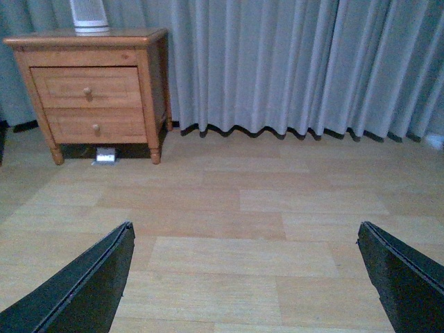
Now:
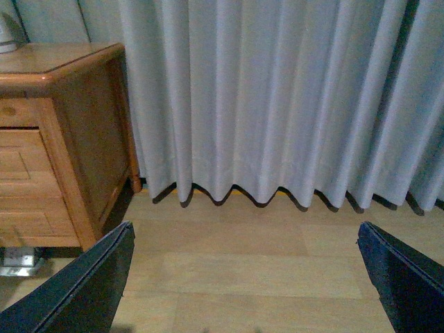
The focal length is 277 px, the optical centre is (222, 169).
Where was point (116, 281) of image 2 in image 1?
on the gripper
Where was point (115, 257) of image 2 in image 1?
on the gripper
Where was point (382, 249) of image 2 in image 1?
on the gripper
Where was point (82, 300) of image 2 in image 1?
on the gripper
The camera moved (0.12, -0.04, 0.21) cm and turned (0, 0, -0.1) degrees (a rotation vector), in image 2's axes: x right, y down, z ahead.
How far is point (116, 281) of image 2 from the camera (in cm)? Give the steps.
Match in image 1: it moves with the camera, so can't triangulate
Depth ~ 8.7 cm
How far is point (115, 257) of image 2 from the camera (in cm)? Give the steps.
Match in image 1: it moves with the camera, so can't triangulate
Depth ~ 8.6 cm
